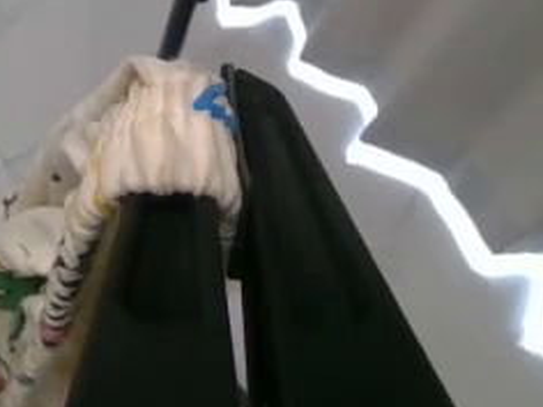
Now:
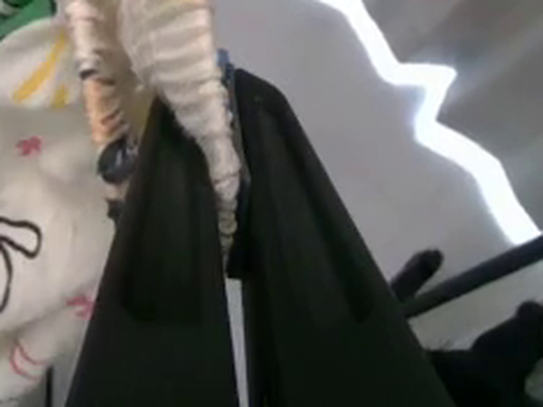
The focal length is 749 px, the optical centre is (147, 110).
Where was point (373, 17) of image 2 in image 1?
[460, 199]
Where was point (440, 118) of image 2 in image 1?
out of view
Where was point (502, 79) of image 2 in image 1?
out of view
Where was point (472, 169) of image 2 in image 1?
out of view
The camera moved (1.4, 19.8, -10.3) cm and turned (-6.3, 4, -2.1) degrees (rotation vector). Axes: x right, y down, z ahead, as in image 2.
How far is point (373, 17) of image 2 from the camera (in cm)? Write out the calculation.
Same point in image 1: (460, 199)
Lens distortion: small
Without the rotation = (460, 199) rotated by (6.3, -4, 2.1) degrees = (396, 125)
Parallax in y = 125 - 17 = 108 px
Pixels from centre = 125 - 110 = 15 px
Depth = (focal length * move down - pixels from centre * move ahead) / parallax = (749 * 19.8 - 15 * (-10.3)) / 108 = (14830.2 - (-154.5)) / 108 = 14984.7 / 108 = 138.7 cm
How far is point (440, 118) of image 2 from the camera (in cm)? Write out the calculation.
Same point in image 1: out of view, so can't triangulate
Depth by eye: about 132.4 cm
